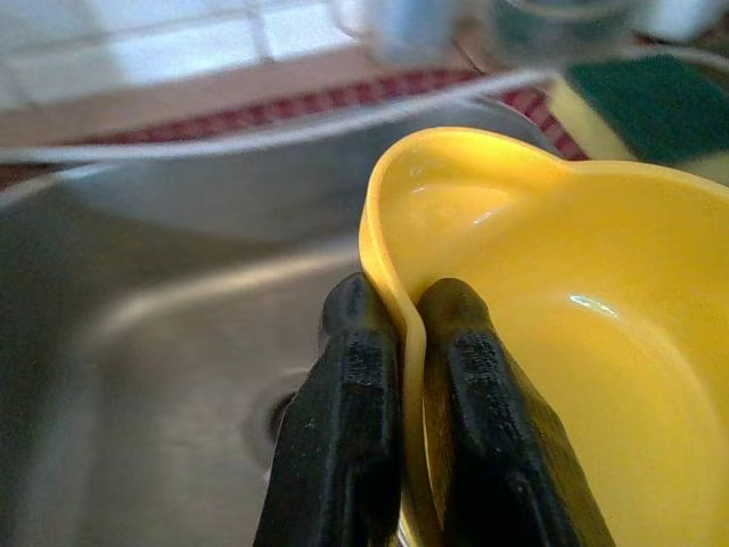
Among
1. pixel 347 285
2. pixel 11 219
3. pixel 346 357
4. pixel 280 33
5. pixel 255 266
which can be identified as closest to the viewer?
pixel 346 357

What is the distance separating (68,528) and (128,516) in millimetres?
34

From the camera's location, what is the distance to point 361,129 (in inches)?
12.35

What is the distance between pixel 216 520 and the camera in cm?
31.1

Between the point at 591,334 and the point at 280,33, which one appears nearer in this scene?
the point at 591,334

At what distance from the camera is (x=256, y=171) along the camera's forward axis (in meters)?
0.326

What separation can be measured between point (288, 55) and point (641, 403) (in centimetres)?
34.1

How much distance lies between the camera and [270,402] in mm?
363

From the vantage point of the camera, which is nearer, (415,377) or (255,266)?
(415,377)

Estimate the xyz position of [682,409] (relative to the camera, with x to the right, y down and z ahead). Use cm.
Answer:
(9.1, 4.0, 13.1)

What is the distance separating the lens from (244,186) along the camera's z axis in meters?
0.335

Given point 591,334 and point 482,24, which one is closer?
point 591,334

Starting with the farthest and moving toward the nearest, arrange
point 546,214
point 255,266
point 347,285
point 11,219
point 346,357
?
point 255,266 → point 11,219 → point 546,214 → point 347,285 → point 346,357

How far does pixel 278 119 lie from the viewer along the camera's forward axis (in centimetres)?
32.0

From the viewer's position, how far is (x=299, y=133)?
311mm

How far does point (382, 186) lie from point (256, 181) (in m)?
0.254

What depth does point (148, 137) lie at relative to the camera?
325 millimetres

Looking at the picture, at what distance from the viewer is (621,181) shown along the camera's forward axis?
0.370 ft

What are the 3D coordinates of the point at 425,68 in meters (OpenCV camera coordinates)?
(0.041, -0.145, 0.328)

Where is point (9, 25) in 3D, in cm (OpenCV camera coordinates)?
(-24.1, -16.5, 30.9)

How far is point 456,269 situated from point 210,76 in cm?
31.8

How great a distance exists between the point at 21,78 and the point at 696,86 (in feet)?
1.438
